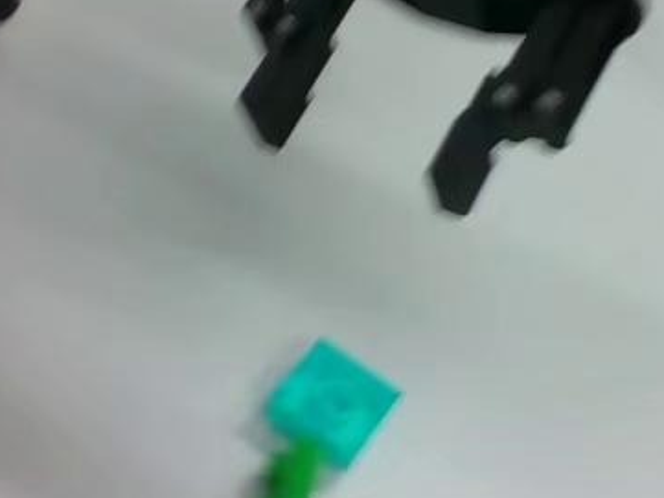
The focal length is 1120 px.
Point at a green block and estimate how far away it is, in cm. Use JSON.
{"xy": [293, 473], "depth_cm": 30.9}
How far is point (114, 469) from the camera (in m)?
0.308
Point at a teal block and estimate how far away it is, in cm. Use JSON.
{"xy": [330, 403], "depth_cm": 33.7}
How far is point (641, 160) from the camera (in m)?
0.506
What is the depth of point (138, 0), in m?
0.462
